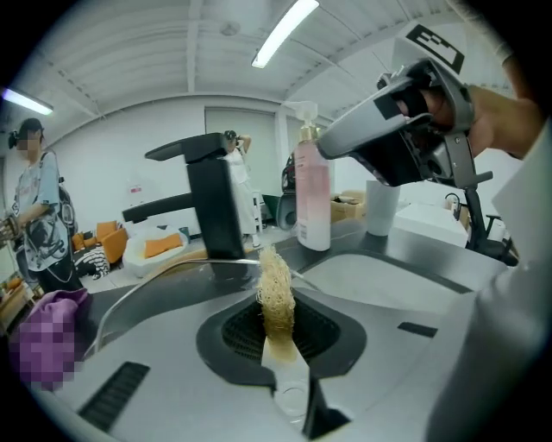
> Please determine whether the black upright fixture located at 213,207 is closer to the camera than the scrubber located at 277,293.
no
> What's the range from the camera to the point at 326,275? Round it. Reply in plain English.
About 19 centimeters from the camera.
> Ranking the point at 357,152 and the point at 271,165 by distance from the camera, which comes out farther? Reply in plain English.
The farther one is the point at 271,165.
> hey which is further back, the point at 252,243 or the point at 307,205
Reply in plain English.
That's the point at 252,243.
